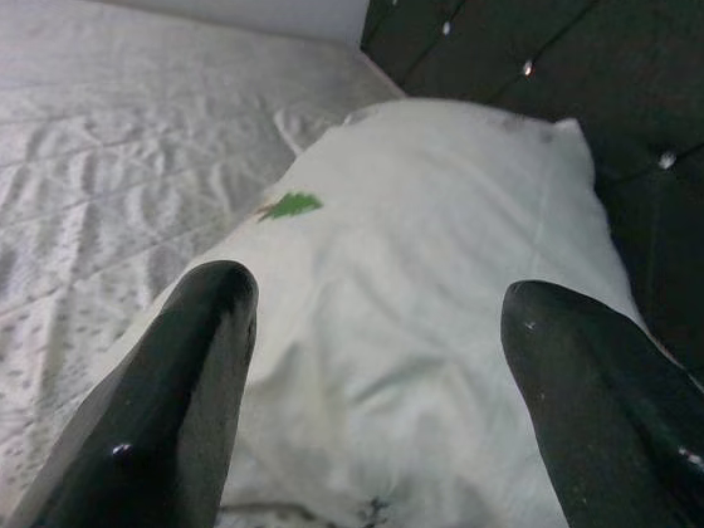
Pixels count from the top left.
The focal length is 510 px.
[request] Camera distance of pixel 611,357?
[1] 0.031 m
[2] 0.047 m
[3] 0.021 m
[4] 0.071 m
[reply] [4]
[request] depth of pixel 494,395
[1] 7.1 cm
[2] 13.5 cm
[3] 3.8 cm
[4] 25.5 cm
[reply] [4]
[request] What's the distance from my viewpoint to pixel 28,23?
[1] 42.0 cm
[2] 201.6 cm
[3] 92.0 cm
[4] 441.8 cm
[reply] [3]
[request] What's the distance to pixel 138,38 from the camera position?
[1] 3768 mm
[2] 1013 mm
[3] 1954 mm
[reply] [2]
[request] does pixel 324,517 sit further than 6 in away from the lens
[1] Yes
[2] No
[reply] [1]
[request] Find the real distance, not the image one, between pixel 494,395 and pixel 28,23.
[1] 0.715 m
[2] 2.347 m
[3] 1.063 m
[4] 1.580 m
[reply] [3]
